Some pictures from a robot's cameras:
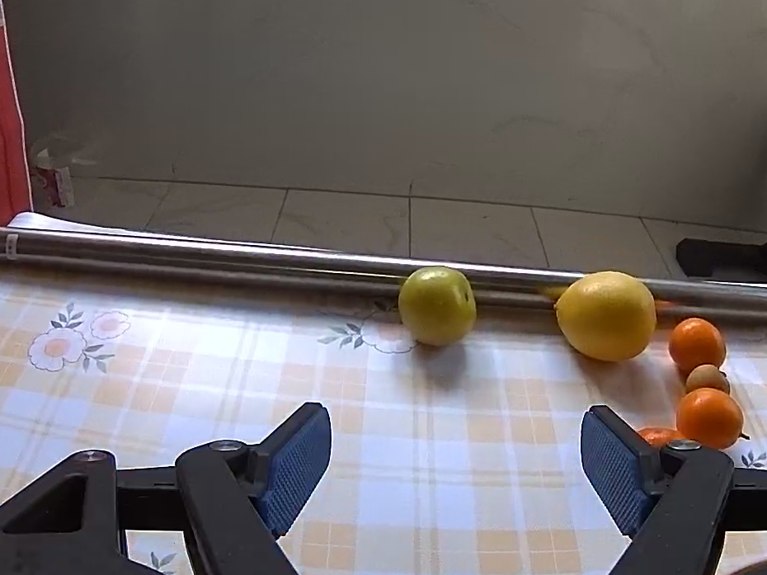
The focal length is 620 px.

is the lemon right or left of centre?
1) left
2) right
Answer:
2)
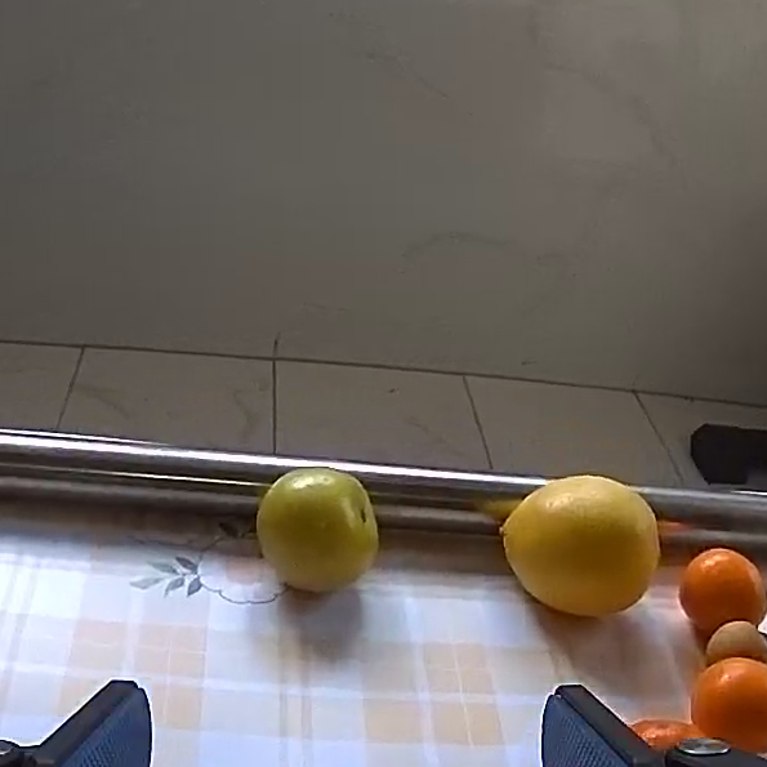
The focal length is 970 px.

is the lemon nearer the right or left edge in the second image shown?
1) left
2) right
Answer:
2)
